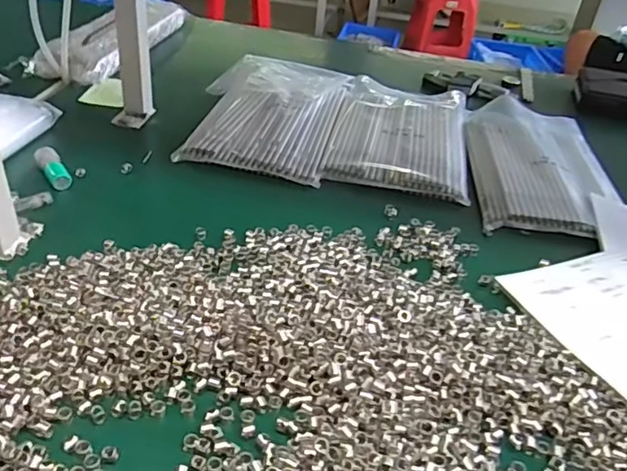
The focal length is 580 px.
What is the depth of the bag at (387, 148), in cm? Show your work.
Edges: (321, 160), (468, 188)
Actual span ≈ 21.4 cm
Span in pixels = √((468 − 321)² + (188 − 160)²) = 150 px
Distance from the camera = focal length × actual span / span in pixels = 580 × 21.4 / 150 = 82.7 cm
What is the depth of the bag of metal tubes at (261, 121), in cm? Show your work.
Edges: (170, 155), (320, 181)
Actual span ≈ 21.8 cm
Span in pixels = √((320 − 170)² + (181 − 155)²) = 152 px
Distance from the camera = focal length × actual span / span in pixels = 580 × 21.8 / 152 = 83.2 cm
